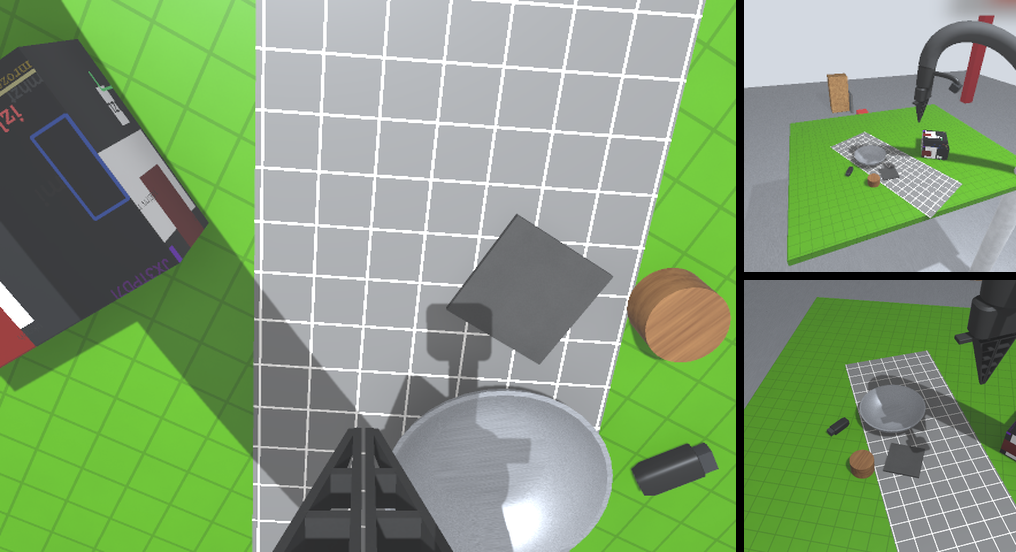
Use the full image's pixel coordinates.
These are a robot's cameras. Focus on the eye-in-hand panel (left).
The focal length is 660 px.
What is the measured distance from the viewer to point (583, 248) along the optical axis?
36.7cm

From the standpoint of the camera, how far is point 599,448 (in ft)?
1.247

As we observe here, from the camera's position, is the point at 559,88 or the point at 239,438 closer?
the point at 559,88

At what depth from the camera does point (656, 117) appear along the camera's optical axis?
339mm

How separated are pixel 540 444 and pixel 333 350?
0.142 m

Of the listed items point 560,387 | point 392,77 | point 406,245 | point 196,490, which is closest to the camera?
point 392,77

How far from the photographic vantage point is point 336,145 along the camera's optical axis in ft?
1.134

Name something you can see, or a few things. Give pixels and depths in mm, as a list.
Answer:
- box [77,196]: 294 mm
- tile [527,290]: 373 mm
- cylinder [678,315]: 352 mm
- plug [674,468]: 405 mm
- bowl [507,471]: 421 mm

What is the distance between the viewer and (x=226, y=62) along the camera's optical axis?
1.084 ft

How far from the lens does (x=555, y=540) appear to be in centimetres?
41.4

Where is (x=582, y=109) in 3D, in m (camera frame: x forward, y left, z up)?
(0.338, -0.109, 0.085)

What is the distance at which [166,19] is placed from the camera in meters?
0.323

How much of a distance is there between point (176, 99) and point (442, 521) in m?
0.299

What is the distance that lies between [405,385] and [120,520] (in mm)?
216

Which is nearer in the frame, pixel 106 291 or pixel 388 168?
pixel 106 291

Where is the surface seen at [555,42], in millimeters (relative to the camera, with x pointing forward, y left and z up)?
(326, -92, 115)

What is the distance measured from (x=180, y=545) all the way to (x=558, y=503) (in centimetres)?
25.3

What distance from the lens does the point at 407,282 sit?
1.231 ft
